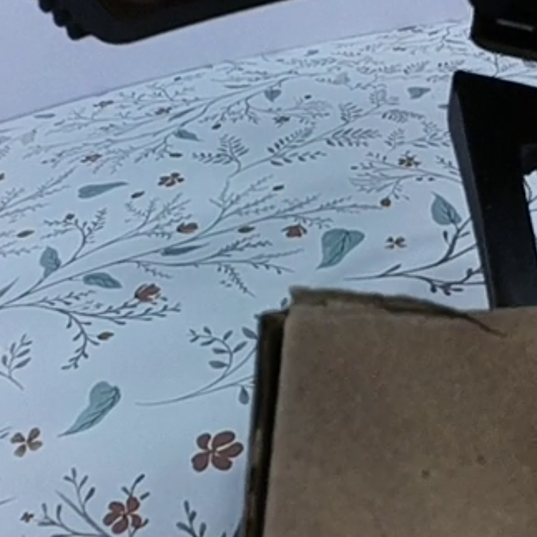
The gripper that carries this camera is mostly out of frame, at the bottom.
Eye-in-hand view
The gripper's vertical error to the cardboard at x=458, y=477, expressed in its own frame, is 4.5 centimetres up.
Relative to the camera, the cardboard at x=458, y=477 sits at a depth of 4.8 centimetres.
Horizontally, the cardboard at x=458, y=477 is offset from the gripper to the right.
